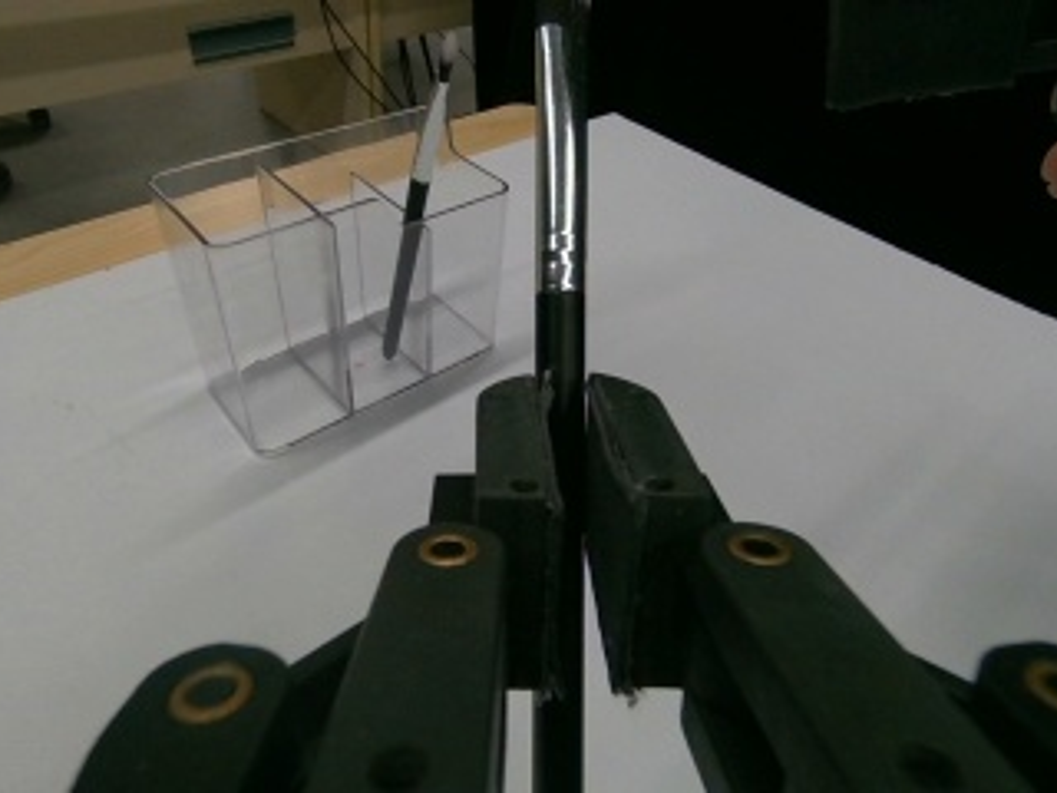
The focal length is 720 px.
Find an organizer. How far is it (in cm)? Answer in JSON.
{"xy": [285, 196], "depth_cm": 27.0}
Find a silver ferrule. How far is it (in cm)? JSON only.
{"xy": [559, 110], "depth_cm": 9.2}
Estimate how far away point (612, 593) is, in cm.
8.0
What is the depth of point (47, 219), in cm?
155.3
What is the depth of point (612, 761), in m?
0.215
